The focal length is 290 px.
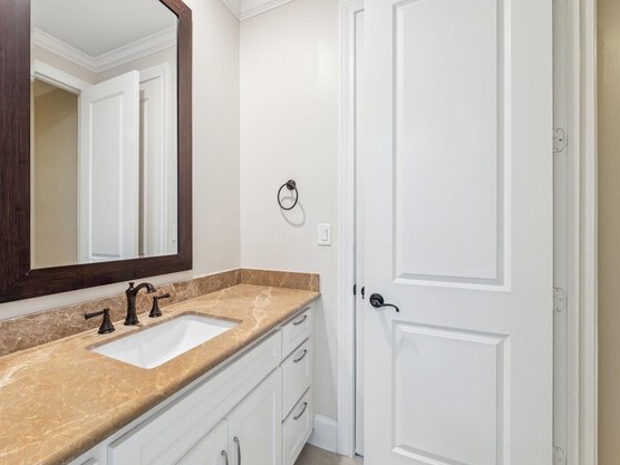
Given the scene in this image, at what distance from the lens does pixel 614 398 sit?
1.20 meters

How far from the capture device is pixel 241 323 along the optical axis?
116cm

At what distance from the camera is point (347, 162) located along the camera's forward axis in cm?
165

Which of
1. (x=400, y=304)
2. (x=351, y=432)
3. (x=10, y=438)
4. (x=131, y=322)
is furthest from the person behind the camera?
(x=351, y=432)

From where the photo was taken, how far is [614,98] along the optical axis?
46.9 inches

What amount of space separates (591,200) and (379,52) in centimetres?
105

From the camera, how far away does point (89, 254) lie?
1092 millimetres

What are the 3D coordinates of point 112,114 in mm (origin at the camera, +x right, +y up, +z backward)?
(-825, 491, -1172)

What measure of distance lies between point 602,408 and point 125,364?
1735 mm

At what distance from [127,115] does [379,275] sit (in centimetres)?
135

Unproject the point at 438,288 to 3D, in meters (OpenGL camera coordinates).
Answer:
(0.56, -0.24, -1.32)

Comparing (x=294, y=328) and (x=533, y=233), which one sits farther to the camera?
(x=294, y=328)

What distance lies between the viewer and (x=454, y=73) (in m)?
1.28

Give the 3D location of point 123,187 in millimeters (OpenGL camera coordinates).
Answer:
(-810, 193, -1224)

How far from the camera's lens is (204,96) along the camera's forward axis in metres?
1.65

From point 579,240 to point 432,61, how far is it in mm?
922

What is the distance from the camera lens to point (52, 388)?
26.6 inches

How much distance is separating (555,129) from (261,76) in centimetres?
157

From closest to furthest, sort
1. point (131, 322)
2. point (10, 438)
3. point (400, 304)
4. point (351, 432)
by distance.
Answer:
point (10, 438)
point (131, 322)
point (400, 304)
point (351, 432)

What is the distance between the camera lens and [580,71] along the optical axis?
1.17 meters

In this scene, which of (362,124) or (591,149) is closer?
(591,149)

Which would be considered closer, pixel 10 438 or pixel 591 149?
pixel 10 438

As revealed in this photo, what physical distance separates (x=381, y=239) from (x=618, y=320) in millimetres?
910
